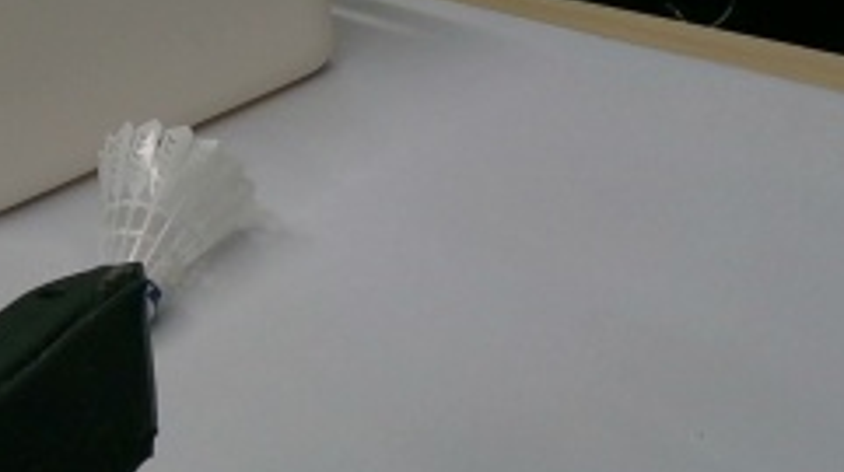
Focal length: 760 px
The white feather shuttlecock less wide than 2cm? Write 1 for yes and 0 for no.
0
